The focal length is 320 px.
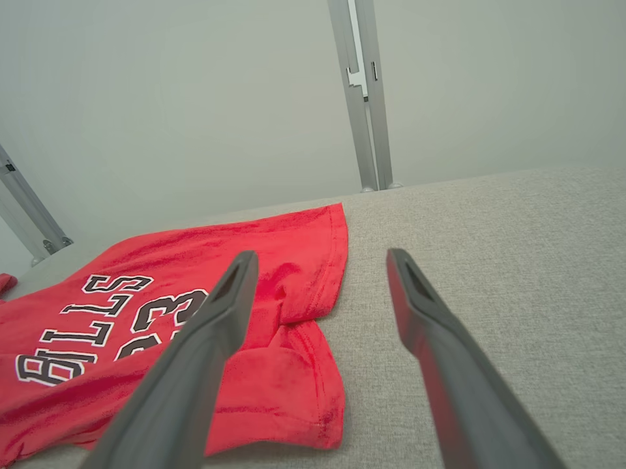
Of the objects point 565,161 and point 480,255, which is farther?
point 565,161

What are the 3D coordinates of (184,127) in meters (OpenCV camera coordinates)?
(-0.304, -0.254, 0.762)

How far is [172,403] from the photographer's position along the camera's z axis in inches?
2.31

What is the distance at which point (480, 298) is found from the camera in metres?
0.250

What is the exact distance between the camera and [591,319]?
0.704 feet

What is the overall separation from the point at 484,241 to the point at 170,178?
0.777 meters

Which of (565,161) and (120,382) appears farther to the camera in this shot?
(565,161)

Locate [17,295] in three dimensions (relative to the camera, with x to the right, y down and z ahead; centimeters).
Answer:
(-44.2, 9.1, 46.4)

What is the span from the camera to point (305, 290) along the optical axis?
268 mm

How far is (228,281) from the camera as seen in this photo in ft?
0.303

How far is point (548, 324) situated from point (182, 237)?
1.213 feet

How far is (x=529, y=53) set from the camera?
1.860 feet

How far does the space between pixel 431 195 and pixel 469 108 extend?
340mm

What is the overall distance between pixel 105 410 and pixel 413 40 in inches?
27.45

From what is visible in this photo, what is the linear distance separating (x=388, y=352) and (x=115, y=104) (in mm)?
841

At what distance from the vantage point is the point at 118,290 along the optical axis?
34.4 cm

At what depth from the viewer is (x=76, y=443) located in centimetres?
22.6

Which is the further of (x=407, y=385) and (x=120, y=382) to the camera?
(x=120, y=382)

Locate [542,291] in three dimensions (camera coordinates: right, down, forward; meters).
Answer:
(0.174, 0.043, 0.243)

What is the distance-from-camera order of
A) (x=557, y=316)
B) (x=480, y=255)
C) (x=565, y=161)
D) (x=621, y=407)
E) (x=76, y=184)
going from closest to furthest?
(x=621, y=407) → (x=557, y=316) → (x=480, y=255) → (x=565, y=161) → (x=76, y=184)

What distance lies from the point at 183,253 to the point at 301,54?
0.482 meters

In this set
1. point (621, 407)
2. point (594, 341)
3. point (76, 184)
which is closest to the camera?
point (621, 407)

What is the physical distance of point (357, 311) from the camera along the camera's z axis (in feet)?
0.876
